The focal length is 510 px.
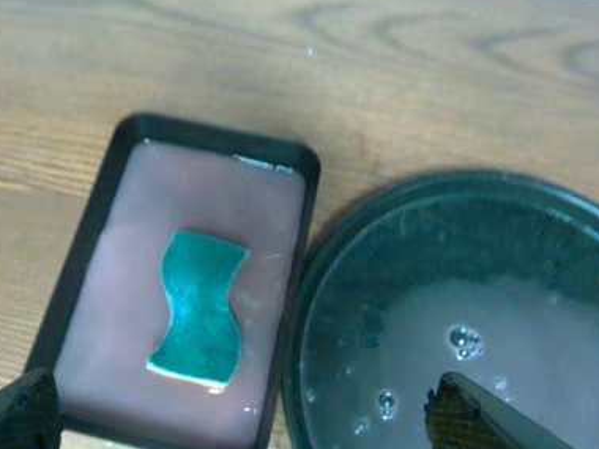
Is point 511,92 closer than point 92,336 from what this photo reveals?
No

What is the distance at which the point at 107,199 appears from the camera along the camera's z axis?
44.9 cm

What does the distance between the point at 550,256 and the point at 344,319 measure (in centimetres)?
19.7

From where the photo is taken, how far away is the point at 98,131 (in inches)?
19.10

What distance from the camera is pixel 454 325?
44.9 cm

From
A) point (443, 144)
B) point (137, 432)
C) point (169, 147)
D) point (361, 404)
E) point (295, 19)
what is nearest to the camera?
point (137, 432)

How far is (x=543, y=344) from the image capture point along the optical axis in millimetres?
451

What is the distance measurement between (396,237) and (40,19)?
1.453ft

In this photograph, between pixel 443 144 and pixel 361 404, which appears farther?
pixel 443 144

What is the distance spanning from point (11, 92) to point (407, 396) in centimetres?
47.3

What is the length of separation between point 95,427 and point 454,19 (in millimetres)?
543

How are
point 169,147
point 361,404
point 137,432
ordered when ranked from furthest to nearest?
point 169,147, point 361,404, point 137,432

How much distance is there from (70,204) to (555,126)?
19.00 inches

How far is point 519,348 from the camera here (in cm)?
44.7

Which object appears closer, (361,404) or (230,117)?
(361,404)

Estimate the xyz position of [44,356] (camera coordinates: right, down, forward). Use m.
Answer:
(-0.200, 0.104, 0.383)

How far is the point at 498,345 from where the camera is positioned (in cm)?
44.6

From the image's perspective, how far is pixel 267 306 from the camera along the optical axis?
438 mm

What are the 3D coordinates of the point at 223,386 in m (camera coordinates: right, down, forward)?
(-0.062, 0.129, 0.403)

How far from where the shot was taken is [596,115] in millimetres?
551

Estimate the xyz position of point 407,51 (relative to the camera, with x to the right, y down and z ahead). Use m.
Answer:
(0.113, -0.186, 0.559)

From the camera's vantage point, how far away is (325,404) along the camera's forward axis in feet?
1.354

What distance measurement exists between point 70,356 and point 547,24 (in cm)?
59.8
